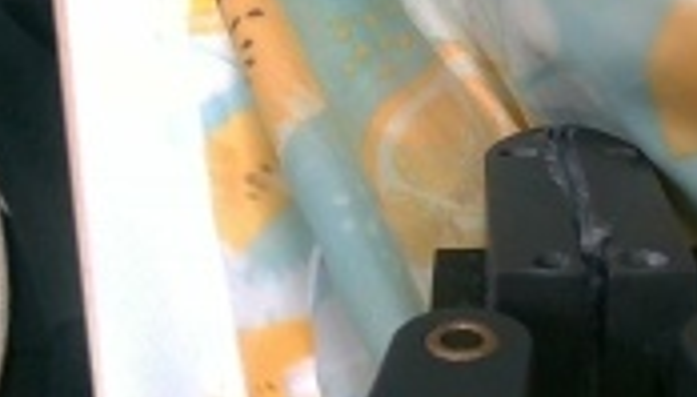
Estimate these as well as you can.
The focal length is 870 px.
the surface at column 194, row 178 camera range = 0.187 metres.
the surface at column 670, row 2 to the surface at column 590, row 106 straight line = 0.013 metres.
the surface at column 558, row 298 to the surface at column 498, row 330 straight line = 0.008 metres.
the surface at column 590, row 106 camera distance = 0.089 metres.
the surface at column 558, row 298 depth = 0.077 metres.
